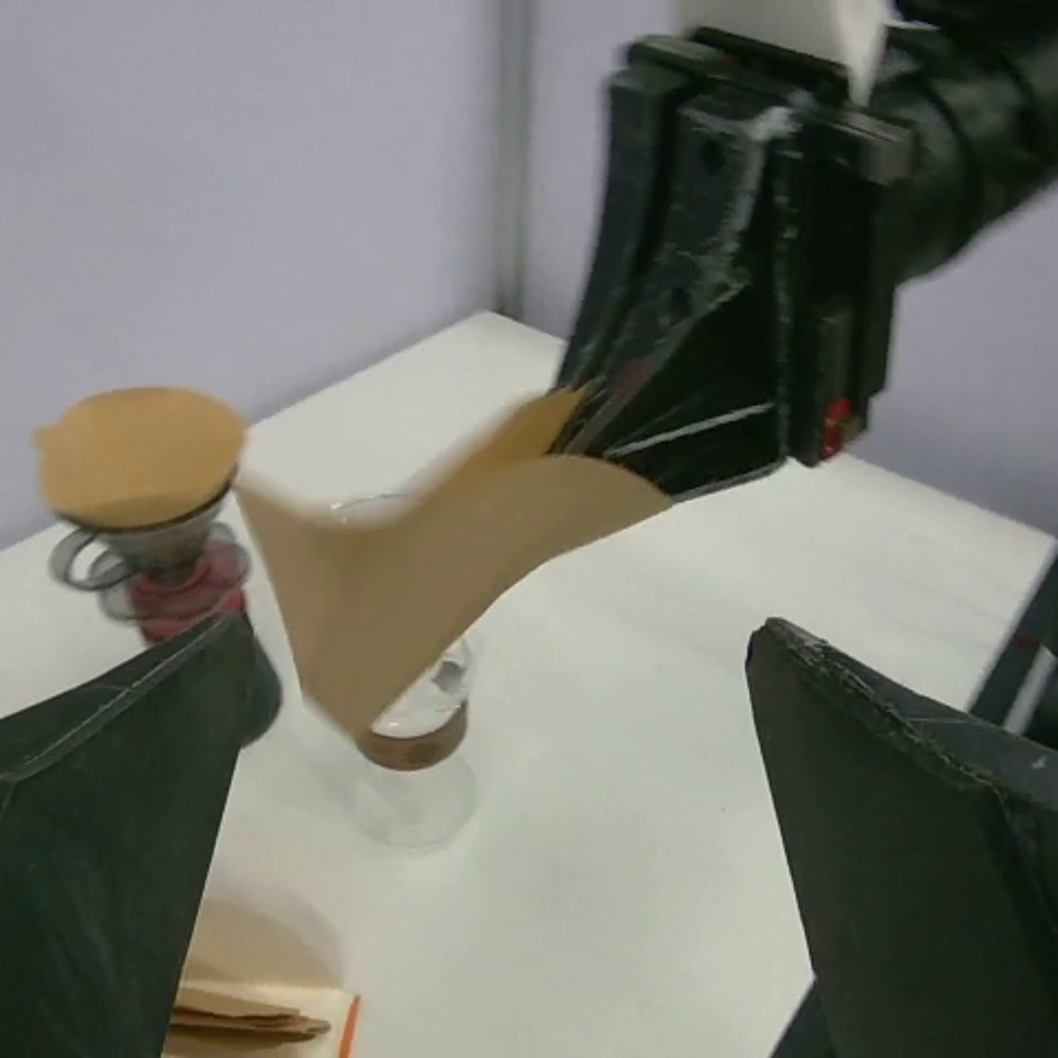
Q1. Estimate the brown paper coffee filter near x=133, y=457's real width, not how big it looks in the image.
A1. 10.5 centimetres or so.

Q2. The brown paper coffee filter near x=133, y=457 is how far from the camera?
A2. 47.4 centimetres from the camera.

